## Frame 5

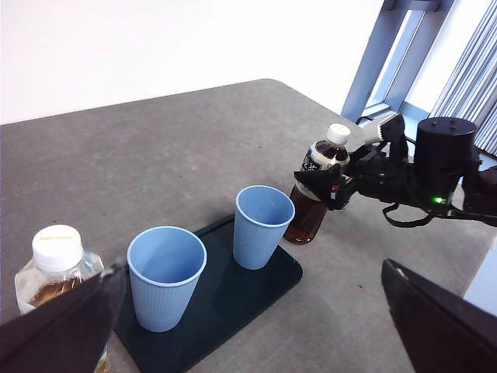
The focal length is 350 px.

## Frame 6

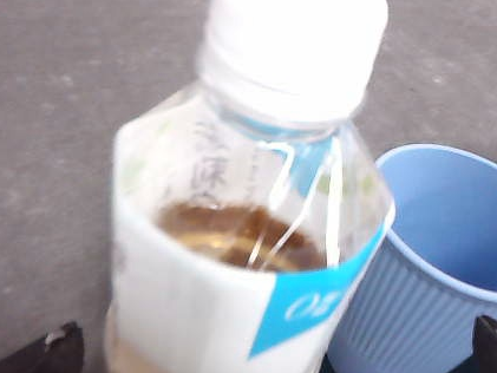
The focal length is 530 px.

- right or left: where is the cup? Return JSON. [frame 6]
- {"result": "right"}
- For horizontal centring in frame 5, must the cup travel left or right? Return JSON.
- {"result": "right"}
